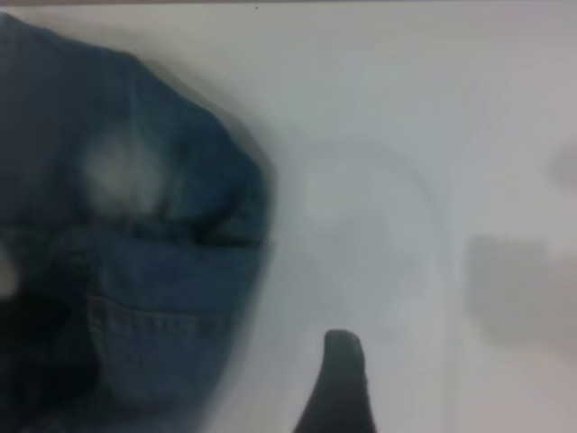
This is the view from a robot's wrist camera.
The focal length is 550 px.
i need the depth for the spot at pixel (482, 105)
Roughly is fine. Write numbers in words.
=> Thirty-one centimetres.
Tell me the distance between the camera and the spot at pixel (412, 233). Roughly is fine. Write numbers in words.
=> Thirty-two centimetres.
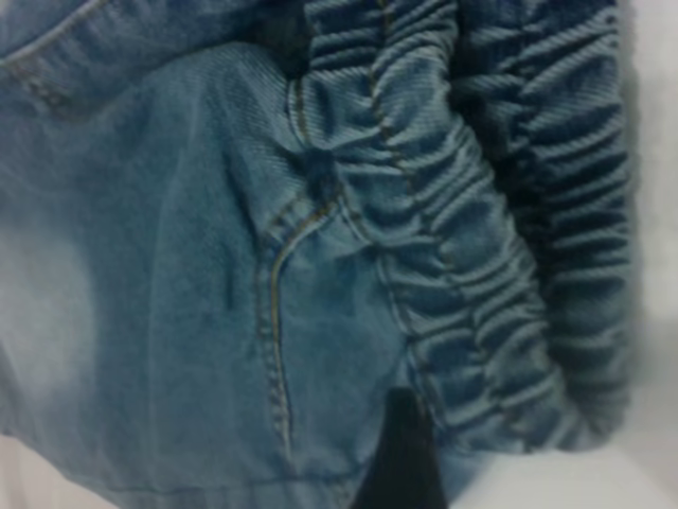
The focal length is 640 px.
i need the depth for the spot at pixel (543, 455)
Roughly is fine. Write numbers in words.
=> Sixteen centimetres.
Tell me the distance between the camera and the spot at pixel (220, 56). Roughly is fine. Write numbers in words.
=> Eighteen centimetres.
